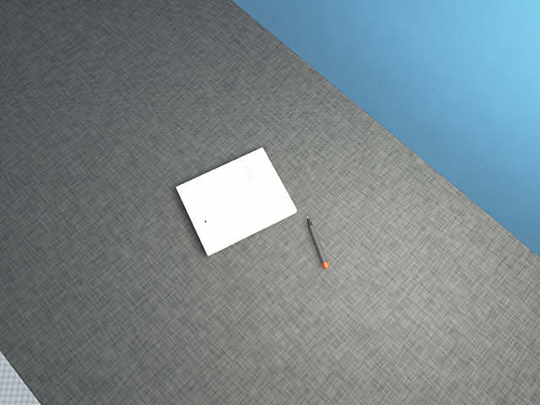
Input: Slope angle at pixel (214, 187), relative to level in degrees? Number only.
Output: 0
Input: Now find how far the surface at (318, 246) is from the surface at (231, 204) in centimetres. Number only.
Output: 16.4
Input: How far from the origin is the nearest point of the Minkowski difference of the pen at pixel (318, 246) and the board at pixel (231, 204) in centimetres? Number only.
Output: 1.9
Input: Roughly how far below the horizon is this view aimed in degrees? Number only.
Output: 73
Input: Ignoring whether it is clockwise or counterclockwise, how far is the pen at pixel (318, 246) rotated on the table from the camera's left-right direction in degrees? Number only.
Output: 71
